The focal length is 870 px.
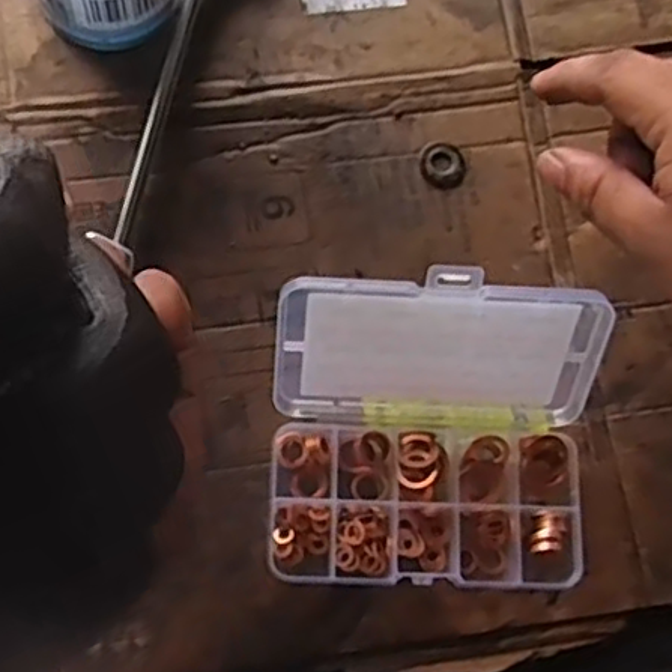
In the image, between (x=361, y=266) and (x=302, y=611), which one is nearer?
(x=302, y=611)

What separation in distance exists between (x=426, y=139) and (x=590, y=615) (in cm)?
22.3

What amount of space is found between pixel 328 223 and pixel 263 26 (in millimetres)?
100

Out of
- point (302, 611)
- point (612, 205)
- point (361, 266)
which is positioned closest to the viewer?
point (612, 205)

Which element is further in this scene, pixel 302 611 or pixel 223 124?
pixel 223 124

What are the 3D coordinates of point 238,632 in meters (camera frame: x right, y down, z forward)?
(-0.040, 0.122, 0.352)

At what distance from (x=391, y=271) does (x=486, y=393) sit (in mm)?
71

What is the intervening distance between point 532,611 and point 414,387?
10.7 cm

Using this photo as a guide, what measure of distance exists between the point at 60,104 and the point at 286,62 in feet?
0.344

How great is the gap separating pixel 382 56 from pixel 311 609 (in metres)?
0.254

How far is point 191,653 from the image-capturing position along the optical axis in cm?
34.2

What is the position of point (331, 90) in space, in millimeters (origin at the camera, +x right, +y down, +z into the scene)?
(-2, -113, 411)

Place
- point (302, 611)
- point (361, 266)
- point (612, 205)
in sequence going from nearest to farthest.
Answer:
point (612, 205), point (302, 611), point (361, 266)

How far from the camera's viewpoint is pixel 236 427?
1.238 feet

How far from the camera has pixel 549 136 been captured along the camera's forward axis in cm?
41.7

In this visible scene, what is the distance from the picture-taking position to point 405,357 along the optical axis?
36.0 cm

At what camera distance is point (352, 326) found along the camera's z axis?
1.131 ft

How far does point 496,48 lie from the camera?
16.66 inches

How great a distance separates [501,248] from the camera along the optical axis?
1.333ft

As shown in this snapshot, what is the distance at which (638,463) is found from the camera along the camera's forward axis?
0.385m

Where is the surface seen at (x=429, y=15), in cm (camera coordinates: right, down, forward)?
(4.4, -15.2, 42.6)

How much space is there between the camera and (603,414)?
1.282 ft

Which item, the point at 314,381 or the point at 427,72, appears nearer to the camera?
the point at 314,381
